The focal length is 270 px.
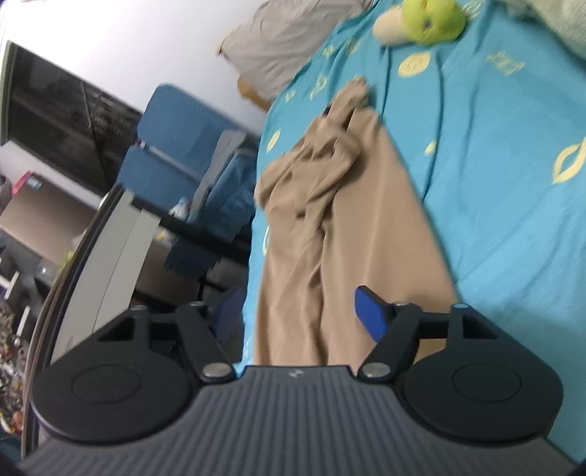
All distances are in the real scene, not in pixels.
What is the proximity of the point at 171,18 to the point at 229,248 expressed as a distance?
3.558 feet

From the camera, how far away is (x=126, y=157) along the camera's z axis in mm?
1345

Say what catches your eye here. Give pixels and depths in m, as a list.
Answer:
- trousers (351, 227): 0.281 m
- green plush toy (428, 18): 0.300 m
- grey pillow (286, 40): 0.812 m

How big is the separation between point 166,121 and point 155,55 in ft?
1.197

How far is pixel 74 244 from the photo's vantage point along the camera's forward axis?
84.3cm

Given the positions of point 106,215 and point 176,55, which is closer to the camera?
point 106,215

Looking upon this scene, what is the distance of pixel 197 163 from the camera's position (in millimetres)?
1382

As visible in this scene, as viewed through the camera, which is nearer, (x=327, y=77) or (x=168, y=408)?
(x=168, y=408)

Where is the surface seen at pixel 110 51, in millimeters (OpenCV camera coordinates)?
(-954, -901, 920)

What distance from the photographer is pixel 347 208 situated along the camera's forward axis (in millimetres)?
300

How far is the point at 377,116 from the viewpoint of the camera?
348 millimetres

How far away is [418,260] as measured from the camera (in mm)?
202

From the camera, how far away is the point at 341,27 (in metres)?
0.710

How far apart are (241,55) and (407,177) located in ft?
3.091

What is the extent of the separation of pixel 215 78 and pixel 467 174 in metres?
1.248

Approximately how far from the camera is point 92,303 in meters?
0.526

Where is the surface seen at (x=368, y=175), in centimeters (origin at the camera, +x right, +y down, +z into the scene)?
(8.2, -6.1, 30.3)

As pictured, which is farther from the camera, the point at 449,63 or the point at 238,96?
the point at 238,96
